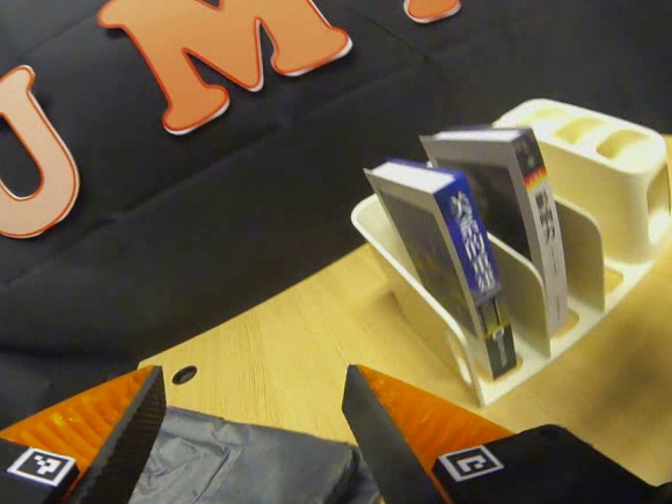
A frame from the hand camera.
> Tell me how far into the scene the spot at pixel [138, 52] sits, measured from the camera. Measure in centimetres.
Around 47.2 centimetres
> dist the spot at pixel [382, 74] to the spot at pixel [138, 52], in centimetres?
Around 44.9 centimetres
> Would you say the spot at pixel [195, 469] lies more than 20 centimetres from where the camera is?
Yes
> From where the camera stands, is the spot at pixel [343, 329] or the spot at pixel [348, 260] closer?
The spot at pixel [343, 329]
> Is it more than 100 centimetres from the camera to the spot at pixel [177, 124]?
No
